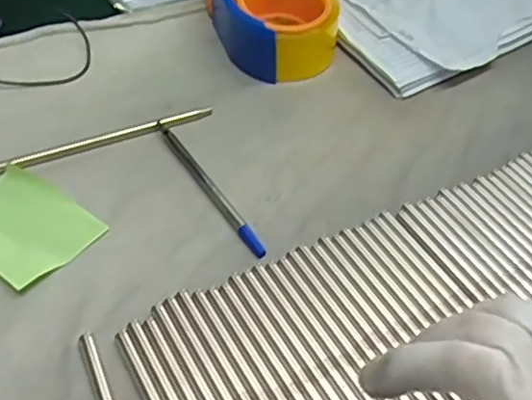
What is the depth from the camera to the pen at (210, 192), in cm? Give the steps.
Edge pixels: (164, 129), (263, 256)
Actual size across the view ≈ 11.1 cm
Size in the image = √((263 − 164)² + (256 − 129)²) = 161 px
Focal length ≈ 590 px
Depth = focal length × actual size ÷ size in the image = 590 × 11.1 ÷ 161 = 40.7 cm
